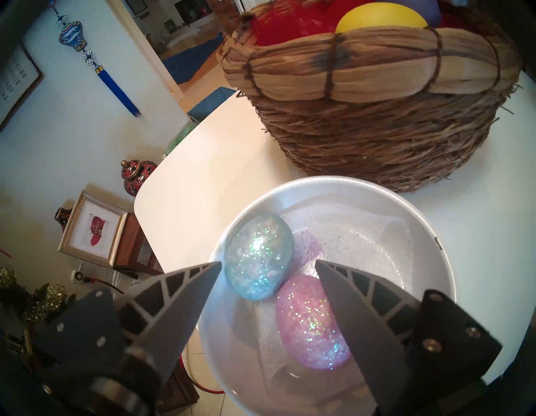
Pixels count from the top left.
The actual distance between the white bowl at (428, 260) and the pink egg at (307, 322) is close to 0.07 m.
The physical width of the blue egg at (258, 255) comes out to 0.05 m.
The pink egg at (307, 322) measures 0.03 m across.
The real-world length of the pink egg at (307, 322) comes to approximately 0.05 m.
